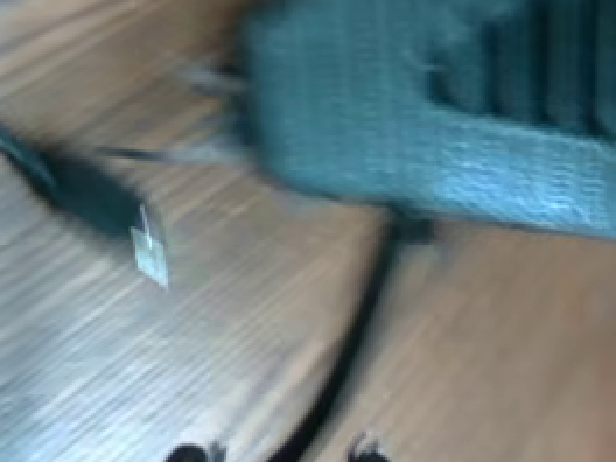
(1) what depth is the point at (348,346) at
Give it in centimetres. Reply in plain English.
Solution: The point at (348,346) sits about 24.8 cm away.
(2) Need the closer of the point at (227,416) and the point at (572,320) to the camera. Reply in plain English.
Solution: Should be the point at (227,416).
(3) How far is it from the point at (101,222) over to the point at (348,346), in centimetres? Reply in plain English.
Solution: Close to 9.5 cm.
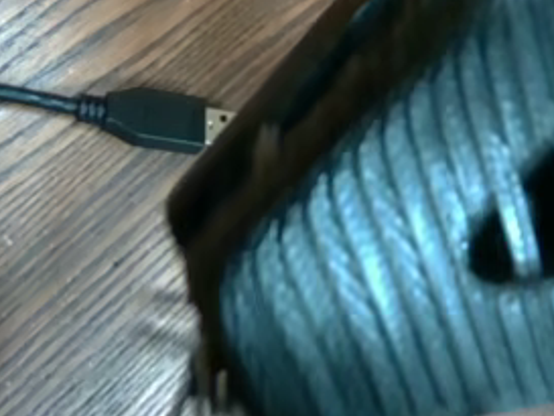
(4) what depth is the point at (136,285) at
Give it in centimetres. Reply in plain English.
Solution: The point at (136,285) sits about 19.8 cm away.
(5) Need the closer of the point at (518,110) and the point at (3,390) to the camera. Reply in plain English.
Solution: Should be the point at (518,110).
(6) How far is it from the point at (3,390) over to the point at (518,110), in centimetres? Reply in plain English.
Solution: Close to 17.8 cm.
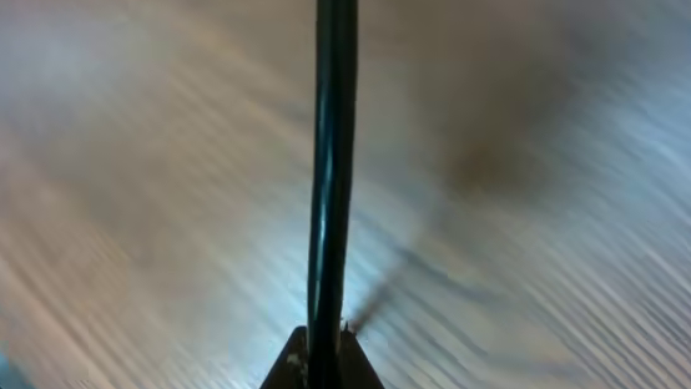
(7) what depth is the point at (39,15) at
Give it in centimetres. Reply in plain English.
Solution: The point at (39,15) sits about 18.3 cm away.
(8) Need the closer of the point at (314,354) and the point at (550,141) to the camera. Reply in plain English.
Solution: Should be the point at (314,354).
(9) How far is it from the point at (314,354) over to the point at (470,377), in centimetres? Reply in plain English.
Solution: Close to 10.1 cm.
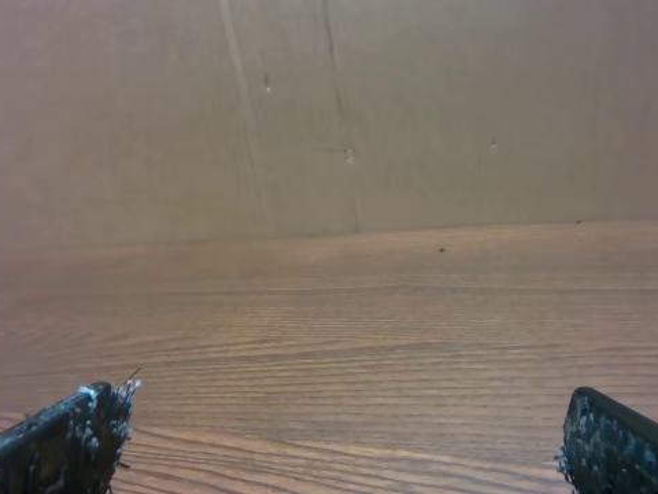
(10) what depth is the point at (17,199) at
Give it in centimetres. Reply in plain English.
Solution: The point at (17,199) sits about 83.4 cm away.
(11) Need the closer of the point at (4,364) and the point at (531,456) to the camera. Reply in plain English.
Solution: Should be the point at (531,456).
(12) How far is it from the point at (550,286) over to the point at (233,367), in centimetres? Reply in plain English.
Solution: Close to 32.6 cm.
